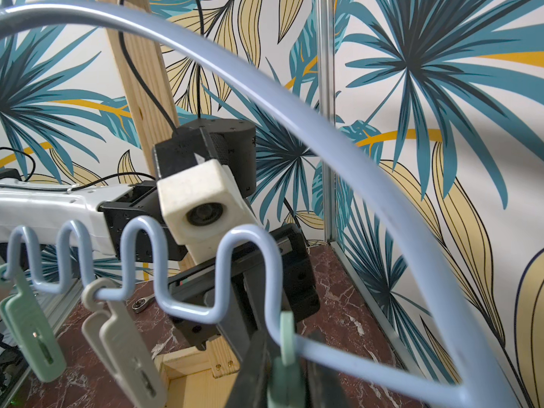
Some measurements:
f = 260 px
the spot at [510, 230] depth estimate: 0.27 m
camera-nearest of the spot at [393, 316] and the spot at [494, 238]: the spot at [494, 238]
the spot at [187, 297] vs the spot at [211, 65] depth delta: 0.10 m
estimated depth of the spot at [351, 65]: 0.55 m
